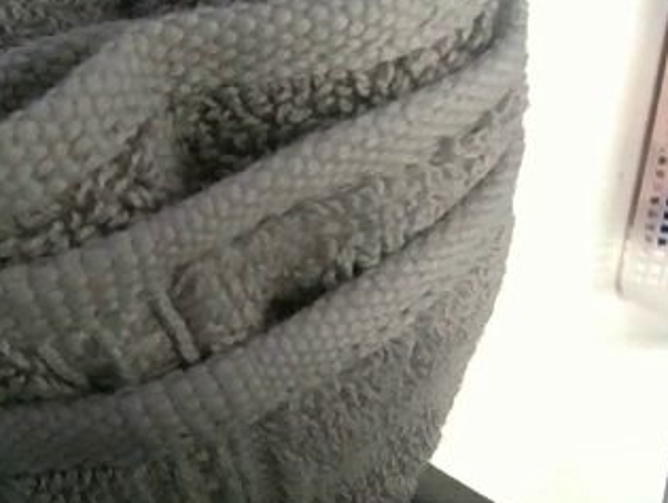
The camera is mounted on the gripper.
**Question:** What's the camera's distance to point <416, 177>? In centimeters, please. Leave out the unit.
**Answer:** 7.2

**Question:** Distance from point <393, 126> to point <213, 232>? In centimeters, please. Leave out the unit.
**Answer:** 1.7

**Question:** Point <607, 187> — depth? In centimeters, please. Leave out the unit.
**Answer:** 66.5

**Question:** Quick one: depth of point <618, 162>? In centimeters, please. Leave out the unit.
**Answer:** 67.2

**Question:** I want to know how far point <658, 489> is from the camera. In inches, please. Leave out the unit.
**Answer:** 33.8

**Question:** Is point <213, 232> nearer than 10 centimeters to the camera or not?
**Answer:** yes

